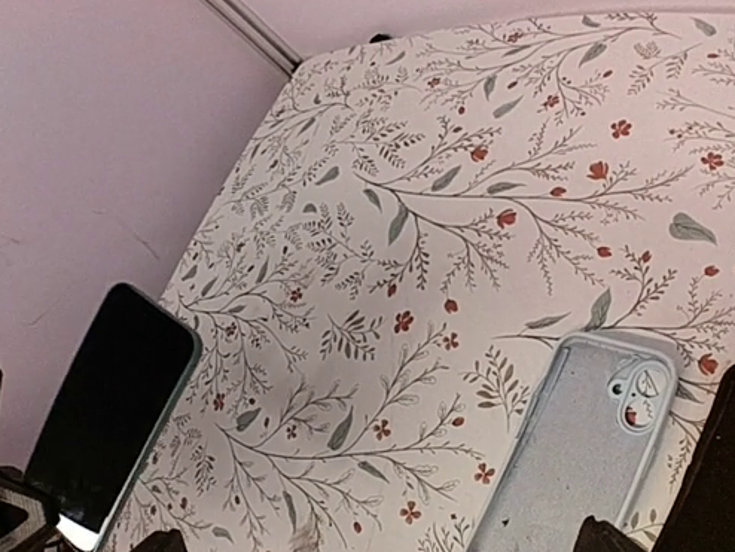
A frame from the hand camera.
Point column 113, row 76 — depth? A rough figure will do.
=> approx. 59 cm
How far is point column 159, row 323 from where the picture was taken? A rough figure will do.
=> approx. 25 cm
Looking at this photo, is point column 731, row 540 farther from the camera than point column 118, row 42?
=> no
I'd like to know the distance between point column 159, row 323 and point column 539, row 274. A rough figure will do.
=> approx. 23 cm
Please verify whether the lens is less than 40 cm from point column 377, row 45.
=> no
Is point column 293, row 43 nearer to the point the photo was taken from than point column 539, row 274?
=> no
